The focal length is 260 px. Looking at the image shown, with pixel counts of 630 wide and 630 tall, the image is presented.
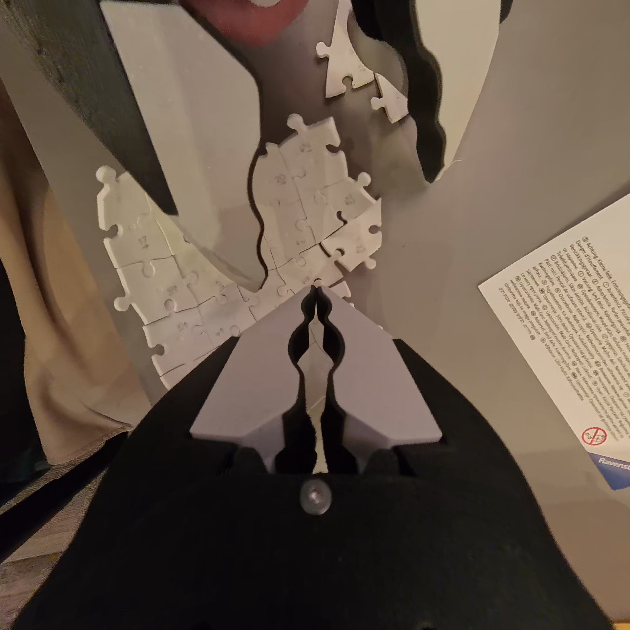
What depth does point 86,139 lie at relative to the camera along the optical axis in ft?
0.52

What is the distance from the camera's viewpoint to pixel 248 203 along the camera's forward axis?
82 mm

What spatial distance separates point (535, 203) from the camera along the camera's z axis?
0.450ft

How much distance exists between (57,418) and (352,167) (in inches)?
10.94

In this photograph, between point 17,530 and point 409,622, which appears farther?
point 17,530

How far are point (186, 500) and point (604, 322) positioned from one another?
0.20 m

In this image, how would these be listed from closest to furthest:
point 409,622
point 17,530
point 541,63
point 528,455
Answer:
point 409,622, point 541,63, point 528,455, point 17,530

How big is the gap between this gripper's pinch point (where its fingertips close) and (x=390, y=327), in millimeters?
50

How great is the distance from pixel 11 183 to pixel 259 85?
24.3 cm

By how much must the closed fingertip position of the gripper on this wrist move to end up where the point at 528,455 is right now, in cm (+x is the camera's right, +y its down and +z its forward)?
(12.9, 10.0, 0.8)

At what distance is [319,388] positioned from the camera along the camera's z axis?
6.68 inches

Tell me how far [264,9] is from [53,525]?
1970 millimetres

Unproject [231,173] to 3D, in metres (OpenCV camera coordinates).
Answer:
(-0.023, -0.039, 0.073)

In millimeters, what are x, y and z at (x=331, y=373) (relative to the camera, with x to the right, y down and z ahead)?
(5, 18, 81)

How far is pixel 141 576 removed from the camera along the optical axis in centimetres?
4.0

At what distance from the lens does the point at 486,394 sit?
0.516 feet

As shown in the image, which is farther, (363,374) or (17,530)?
(17,530)

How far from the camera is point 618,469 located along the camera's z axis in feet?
0.51

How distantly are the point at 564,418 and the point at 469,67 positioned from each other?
18.3cm

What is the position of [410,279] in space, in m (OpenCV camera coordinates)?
(0.055, -0.021, 0.151)

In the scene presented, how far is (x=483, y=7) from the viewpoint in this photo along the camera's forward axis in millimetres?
74

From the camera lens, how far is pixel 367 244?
0.14m

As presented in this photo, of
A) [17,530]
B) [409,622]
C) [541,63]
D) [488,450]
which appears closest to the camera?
[409,622]

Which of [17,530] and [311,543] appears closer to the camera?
[311,543]

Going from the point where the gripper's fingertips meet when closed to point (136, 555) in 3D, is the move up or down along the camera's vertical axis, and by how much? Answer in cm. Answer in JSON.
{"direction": "down", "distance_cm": 5.3}

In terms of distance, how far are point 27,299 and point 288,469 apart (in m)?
0.21

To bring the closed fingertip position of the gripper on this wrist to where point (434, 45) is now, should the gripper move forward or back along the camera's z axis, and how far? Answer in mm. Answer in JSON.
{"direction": "back", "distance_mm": 77}
